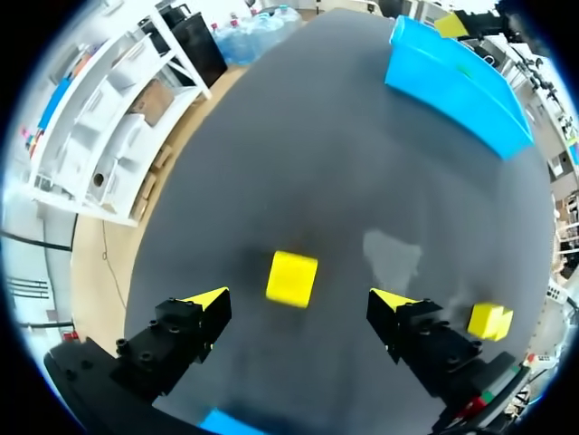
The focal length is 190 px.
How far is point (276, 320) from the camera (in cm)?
14.8
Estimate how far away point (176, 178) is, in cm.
18.5
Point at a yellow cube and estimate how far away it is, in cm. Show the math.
Location: (292, 274)
Edges: (285, 303), (297, 255)
Apparent span = sqrt((297 - 285)^2 + (303 - 255)^2) = 49 px
Actual span ≈ 3.4 cm
Distance from the camera = focal length * actual span / apparent span = 190 * 3.4 / 49 = 13.2 cm
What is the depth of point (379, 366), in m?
0.129
